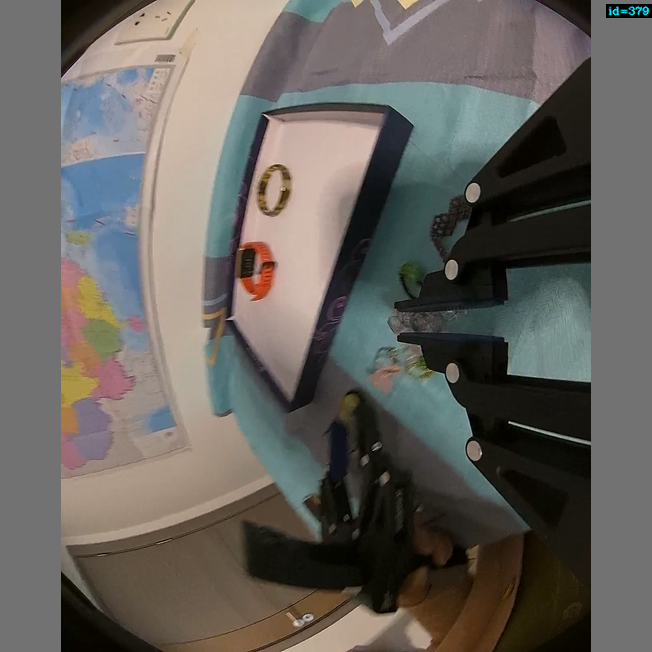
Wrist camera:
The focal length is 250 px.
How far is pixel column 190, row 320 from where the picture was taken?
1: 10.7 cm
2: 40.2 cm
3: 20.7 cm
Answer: 2
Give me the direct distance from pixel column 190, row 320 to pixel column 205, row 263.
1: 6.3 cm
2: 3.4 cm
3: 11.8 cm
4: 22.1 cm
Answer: 3
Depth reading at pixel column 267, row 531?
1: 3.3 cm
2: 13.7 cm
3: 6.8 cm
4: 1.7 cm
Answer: 2
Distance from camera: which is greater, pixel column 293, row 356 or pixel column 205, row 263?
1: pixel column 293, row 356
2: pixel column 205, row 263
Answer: 2
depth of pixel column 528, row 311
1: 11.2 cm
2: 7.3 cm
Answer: 1
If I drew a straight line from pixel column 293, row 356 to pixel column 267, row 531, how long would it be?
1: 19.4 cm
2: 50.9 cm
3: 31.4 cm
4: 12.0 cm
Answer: 1
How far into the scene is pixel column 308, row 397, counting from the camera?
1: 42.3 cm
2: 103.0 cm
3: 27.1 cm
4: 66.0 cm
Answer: 3
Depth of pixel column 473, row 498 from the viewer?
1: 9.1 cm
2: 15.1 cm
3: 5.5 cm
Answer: 2
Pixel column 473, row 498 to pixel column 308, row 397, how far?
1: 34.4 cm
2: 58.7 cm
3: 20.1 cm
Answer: 3
